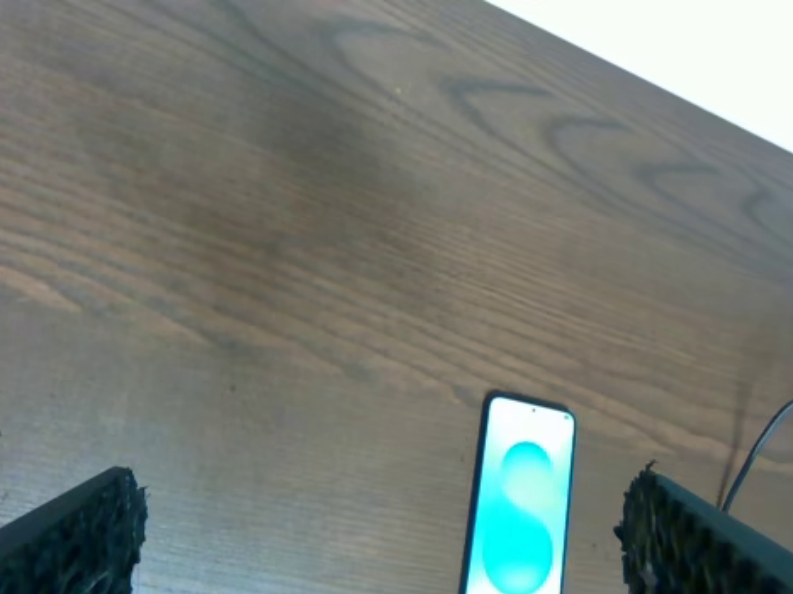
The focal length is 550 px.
Along where the gripper points, the separation between its tips and the phone @ (517, 525) is 20.3 cm.
Lining up the fingers on the phone @ (517, 525) means moving them 8.9 cm to the right and 23.0 cm down.
